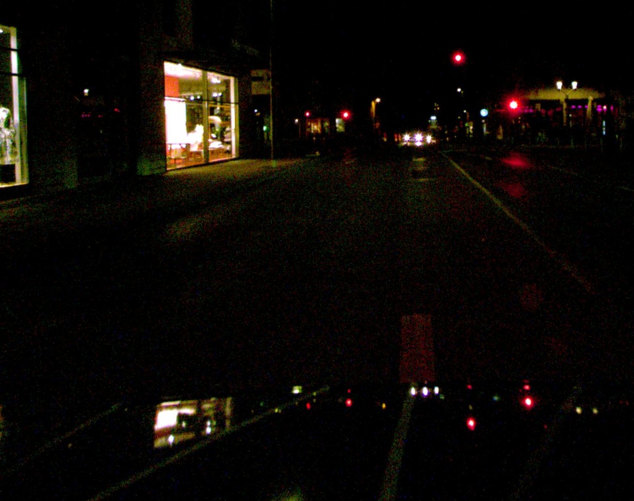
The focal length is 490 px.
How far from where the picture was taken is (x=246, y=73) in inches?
792

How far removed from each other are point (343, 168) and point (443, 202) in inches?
385

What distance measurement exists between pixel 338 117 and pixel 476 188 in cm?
4252

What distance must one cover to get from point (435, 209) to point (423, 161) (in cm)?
1249

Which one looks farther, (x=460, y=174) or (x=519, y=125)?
(x=519, y=125)

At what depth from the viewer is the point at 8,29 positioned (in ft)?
34.6

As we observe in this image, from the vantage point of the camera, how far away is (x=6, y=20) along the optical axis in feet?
33.5

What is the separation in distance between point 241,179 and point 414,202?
6760mm

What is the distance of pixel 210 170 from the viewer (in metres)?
18.3

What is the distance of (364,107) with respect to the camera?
187 ft

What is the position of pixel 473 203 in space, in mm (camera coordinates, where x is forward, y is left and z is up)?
(9886, -3279, 884)

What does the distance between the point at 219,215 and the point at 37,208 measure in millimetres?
3576

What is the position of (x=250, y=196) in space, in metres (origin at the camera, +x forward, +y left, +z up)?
(12.64, 1.46, 1.34)

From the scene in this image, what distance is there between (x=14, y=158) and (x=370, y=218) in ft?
25.0

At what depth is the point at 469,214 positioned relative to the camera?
8.83 metres

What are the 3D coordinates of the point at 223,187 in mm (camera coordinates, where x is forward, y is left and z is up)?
(13588, 2276, 1665)

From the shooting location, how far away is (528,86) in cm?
3423

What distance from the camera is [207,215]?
10.2m

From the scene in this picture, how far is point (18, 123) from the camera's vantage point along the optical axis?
11270 millimetres
